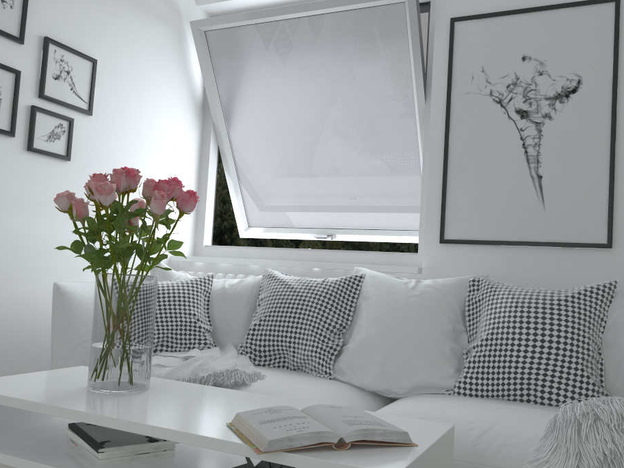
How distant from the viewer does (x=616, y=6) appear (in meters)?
2.58

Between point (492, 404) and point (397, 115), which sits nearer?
point (492, 404)

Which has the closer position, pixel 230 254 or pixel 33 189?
pixel 33 189

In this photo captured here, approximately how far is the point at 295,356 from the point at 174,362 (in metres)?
0.48

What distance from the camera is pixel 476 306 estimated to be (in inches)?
91.6

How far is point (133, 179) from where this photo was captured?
1581 millimetres

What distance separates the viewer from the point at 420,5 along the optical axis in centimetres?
324

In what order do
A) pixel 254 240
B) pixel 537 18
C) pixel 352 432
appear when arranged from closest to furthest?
pixel 352 432 → pixel 537 18 → pixel 254 240

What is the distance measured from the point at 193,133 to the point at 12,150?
1227mm

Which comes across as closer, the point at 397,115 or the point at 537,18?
the point at 537,18

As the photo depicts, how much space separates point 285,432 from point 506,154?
197 cm

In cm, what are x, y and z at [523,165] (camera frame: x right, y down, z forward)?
(94, -30, 269)

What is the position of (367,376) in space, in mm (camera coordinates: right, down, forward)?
(208, 538, 2278)

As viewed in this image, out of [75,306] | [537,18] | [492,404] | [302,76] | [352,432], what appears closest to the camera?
[352,432]

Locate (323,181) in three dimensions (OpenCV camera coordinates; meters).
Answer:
(0.07, -0.30, 3.53)

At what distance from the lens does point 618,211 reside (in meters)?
2.52

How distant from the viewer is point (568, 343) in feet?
6.65

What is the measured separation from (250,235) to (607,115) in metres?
2.17

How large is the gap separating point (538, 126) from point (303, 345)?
1.40m

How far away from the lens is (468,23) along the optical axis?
2.86 metres

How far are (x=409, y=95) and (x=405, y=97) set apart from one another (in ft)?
0.08

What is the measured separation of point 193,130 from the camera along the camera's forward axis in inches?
141

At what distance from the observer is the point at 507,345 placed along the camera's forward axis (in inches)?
82.3
